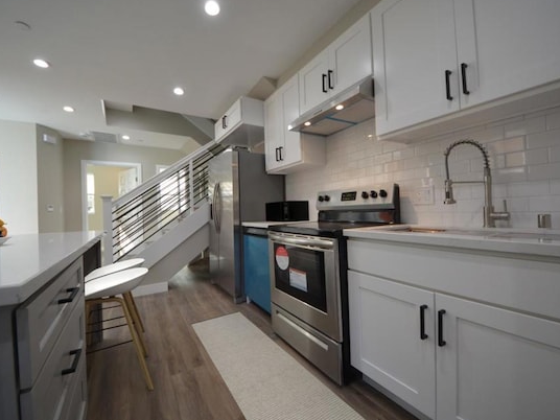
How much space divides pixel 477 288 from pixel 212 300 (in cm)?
256

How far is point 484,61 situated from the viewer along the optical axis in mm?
1210

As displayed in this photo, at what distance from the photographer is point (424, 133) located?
5.29 ft

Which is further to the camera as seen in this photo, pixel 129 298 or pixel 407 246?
pixel 129 298

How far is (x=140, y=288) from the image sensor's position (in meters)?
2.98

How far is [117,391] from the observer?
138cm

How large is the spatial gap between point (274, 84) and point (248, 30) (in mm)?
878

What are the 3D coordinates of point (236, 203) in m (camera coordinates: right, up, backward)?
(-0.53, 0.08, -2.80)

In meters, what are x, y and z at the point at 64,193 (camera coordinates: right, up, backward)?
(-4.40, 0.33, -4.52)

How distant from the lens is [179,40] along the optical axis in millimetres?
2098

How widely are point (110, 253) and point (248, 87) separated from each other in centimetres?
273

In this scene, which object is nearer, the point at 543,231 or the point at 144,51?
the point at 543,231

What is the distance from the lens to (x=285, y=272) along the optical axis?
186 centimetres

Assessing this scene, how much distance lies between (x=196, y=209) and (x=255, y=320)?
188cm

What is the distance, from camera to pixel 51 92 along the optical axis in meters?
2.81

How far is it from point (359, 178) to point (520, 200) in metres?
1.02

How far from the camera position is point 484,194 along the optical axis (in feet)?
4.89

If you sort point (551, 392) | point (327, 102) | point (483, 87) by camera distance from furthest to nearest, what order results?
point (327, 102), point (483, 87), point (551, 392)

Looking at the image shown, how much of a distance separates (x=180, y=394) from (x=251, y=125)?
2666mm

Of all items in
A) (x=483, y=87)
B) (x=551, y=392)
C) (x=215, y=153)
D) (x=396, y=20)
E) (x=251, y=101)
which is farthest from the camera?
(x=215, y=153)

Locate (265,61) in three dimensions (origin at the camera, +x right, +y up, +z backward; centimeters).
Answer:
(-17, 158, -252)

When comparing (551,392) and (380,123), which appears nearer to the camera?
(551,392)

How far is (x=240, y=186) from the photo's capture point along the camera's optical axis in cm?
282
